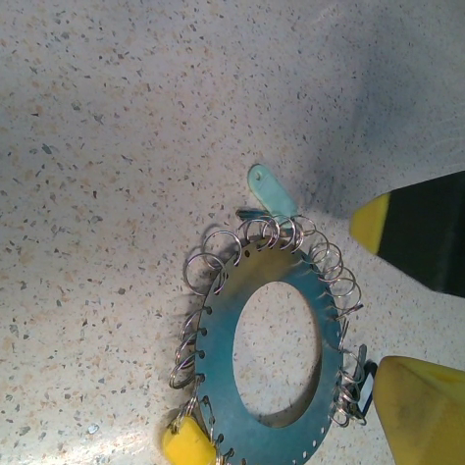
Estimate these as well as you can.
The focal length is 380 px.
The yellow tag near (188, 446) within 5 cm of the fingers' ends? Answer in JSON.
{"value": false}
